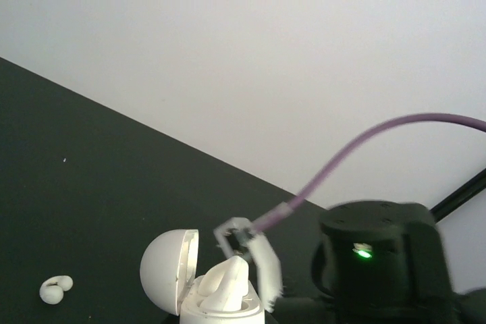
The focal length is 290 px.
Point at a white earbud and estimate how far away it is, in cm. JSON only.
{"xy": [57, 283], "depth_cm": 27.0}
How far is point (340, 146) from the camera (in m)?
0.695
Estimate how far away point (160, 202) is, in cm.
43.9
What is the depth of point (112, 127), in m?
0.515
